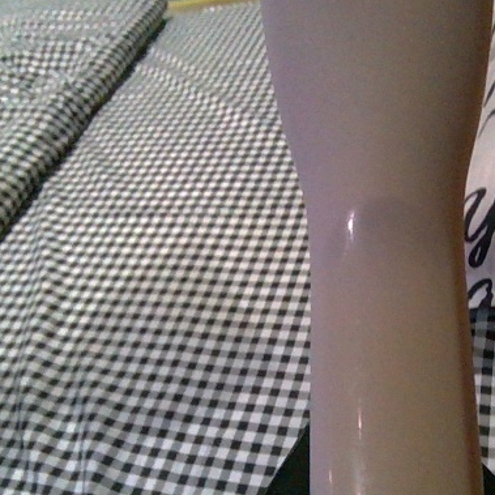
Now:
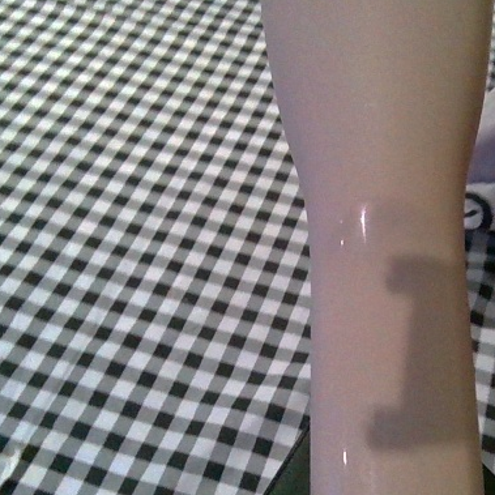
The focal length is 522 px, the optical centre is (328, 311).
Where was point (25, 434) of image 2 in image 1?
[189, 492]
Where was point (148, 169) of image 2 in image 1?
[235, 313]
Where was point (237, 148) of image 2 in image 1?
[289, 287]
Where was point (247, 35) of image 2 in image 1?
[284, 207]
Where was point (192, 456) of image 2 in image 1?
hidden
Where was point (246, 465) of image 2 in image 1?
hidden
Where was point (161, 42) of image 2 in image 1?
[229, 226]
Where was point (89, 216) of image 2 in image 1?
[204, 352]
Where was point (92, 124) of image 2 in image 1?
[195, 292]
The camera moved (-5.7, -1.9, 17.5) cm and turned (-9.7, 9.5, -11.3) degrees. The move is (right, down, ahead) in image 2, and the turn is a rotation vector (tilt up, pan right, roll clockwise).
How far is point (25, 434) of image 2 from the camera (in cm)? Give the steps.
In image 1: (189, 492)
Lens distortion: small
Corrected for the turn = (189, 492) rotated by (9.7, -9.5, 11.3) degrees = (73, 367)
Parallax in y = 367 - 434 = -67 px
Pixels from centre = 367 - 311 = 56 px
Depth = (focal length * move down - pixels from centre * move ahead) / parallax = (522 * (-1.9) - 56 * 17.5) / (-67) = (-991.8 - 980) / (-67) = -1971.8 / (-67) = 29.4 cm
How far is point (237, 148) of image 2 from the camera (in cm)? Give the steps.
In image 1: (289, 287)
Lens distortion: small
Corrected for the turn = (289, 287) rotated by (9.7, -9.5, 11.3) degrees = (213, 179)
Parallax in y = 179 - 148 = 31 px
Pixels from centre = 179 - 311 = -132 px
Depth = (focal length * move down - pixels from centre * move ahead) / parallax = (522 * (-1.9) - (-132) * 17.5) / 31 = (-991.8 - (-2310)) / 31 = 1318.2 / 31 = 42.5 cm
